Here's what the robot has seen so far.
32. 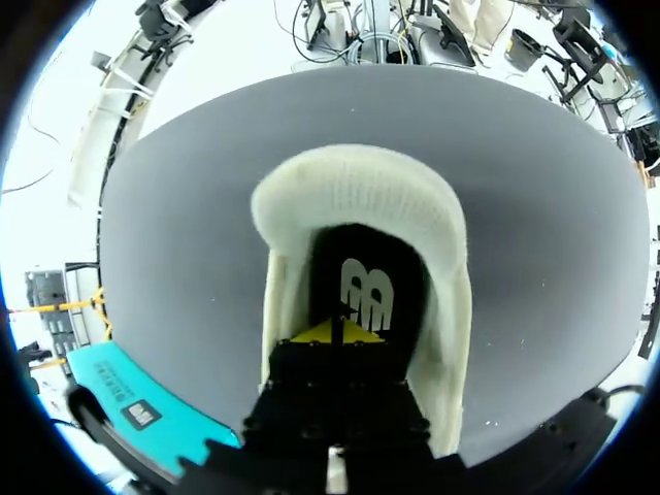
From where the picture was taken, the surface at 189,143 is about 7 inches away.
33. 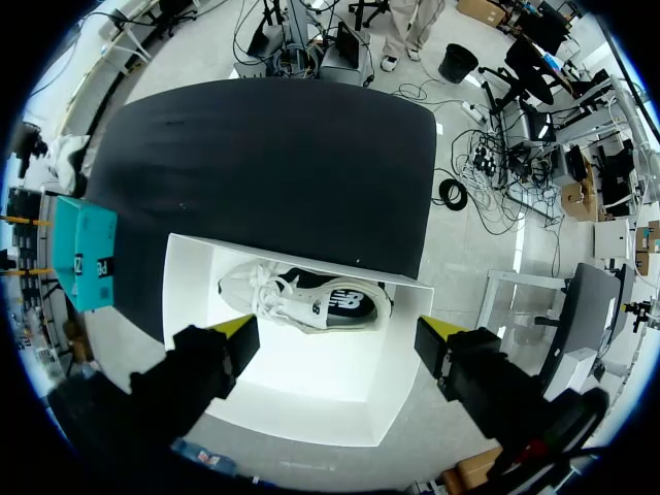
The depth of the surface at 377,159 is 16 inches.
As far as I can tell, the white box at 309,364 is 15 inches from the camera.
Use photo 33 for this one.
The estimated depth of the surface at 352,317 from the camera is 14 inches.
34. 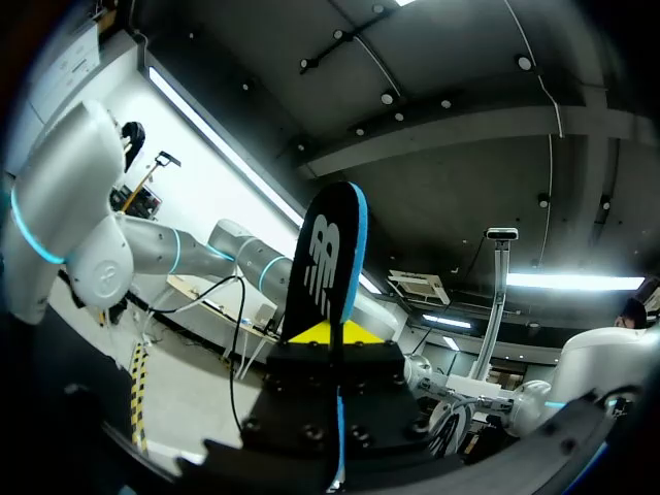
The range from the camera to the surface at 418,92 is 64 inches.
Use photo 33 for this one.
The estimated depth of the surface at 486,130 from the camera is 46 inches.
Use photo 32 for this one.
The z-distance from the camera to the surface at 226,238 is 7 inches.
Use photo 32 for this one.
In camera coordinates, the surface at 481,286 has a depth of 5 inches.
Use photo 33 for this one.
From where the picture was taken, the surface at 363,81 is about 40 inches away.
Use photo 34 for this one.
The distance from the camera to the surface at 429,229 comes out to 127 inches.
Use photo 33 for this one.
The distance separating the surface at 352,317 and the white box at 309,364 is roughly 6 inches.
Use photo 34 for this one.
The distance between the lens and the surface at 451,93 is 57 inches.
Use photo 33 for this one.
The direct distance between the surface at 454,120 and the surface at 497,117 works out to 19 inches.
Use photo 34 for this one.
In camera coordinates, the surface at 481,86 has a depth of 48 inches.
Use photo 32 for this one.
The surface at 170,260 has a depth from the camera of 7 inches.
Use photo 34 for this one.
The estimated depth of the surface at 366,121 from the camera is 87 inches.
